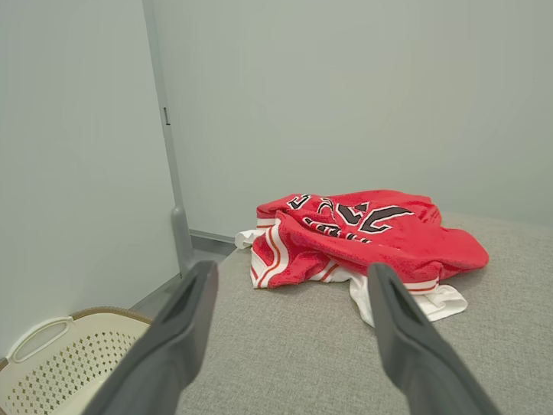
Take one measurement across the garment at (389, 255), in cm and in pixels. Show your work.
True size: about 23.9 cm
Endpoints: (252, 263), (485, 251)
Apparent size = sqrt((485 - 252)^2 + (263 - 251)^2) = 233 px
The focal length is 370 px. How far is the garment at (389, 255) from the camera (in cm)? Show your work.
Depth = focal length * true size / apparent size = 370 * 23.9 / 233 = 38.0 cm
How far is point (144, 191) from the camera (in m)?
0.760
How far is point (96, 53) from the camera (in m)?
0.596
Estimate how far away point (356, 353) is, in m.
0.294
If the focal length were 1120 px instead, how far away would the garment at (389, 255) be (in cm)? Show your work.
Depth = focal length * true size / apparent size = 1120 * 23.9 / 233 = 114.9 cm
